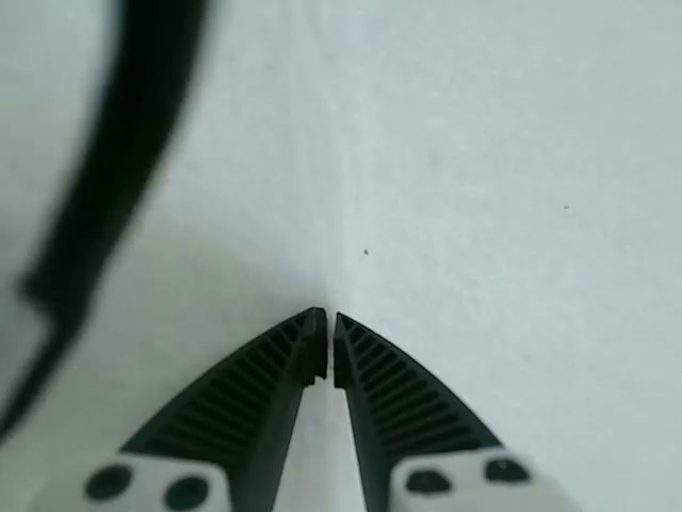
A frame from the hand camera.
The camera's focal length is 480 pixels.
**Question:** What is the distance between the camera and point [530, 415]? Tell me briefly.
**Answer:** Seen from the camera, point [530, 415] lies at a depth of 14.3 cm.

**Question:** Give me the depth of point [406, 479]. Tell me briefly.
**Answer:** From the lens, point [406, 479] is about 7.5 cm away.

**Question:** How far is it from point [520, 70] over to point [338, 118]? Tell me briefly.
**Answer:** From point [520, 70] to point [338, 118] it is 4.9 cm.

